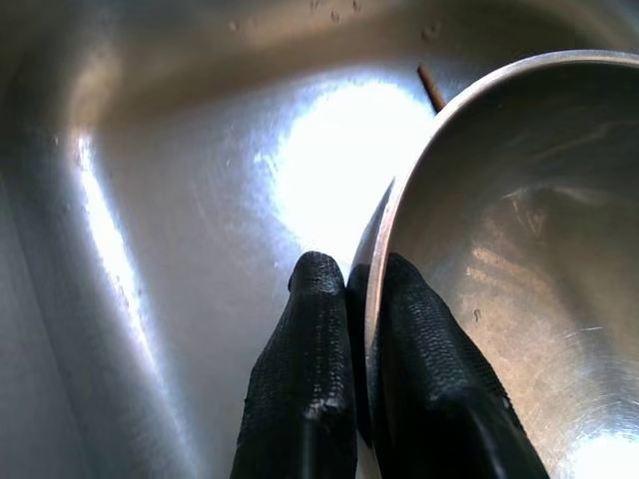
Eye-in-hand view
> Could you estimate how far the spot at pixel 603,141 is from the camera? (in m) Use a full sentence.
Measured from the camera, the spot at pixel 603,141 is 0.120 m away.
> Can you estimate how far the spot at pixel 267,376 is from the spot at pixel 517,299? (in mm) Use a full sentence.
The segment joining the spot at pixel 517,299 and the spot at pixel 267,376 has a length of 92 mm.
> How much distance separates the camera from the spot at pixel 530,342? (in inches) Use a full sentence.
The depth of the spot at pixel 530,342 is 4.8 in.
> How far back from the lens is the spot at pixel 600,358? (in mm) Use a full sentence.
The z-distance from the camera to the spot at pixel 600,358 is 122 mm.
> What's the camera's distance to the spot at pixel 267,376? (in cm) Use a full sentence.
In this image, the depth of the spot at pixel 267,376 is roughly 6.2 cm.
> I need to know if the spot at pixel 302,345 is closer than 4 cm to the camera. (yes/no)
No
